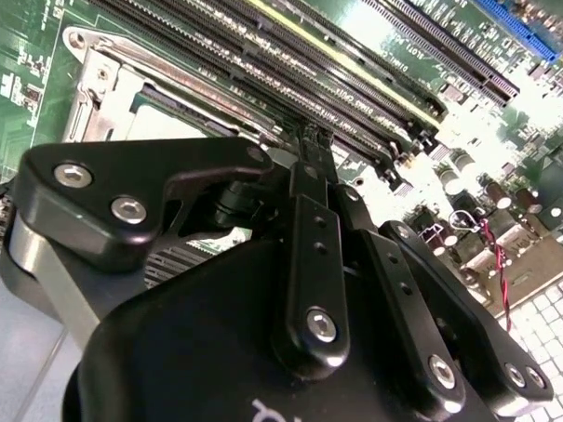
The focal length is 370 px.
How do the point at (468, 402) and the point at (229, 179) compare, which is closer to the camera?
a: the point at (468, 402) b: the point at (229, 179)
a
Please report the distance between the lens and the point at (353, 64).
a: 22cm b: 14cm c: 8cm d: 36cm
b
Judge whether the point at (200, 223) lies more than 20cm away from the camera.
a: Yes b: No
b
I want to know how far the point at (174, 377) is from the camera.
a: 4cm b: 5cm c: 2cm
b
